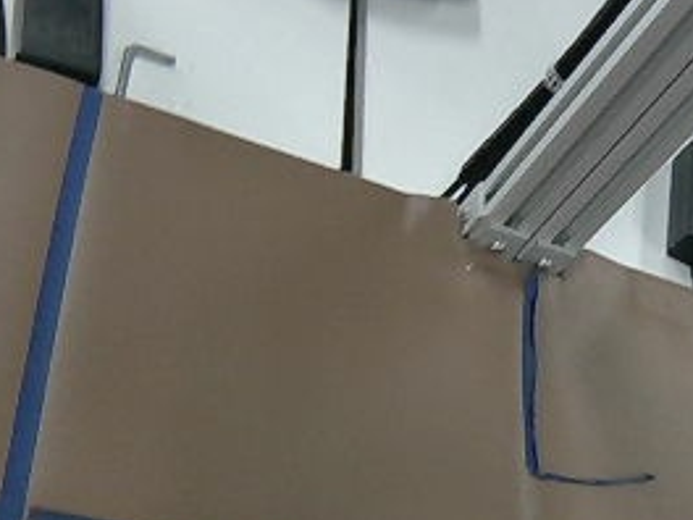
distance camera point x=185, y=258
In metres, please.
About 0.602 m.

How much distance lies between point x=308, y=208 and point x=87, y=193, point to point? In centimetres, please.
About 11.3 cm.

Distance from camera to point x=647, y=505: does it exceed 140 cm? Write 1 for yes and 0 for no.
0

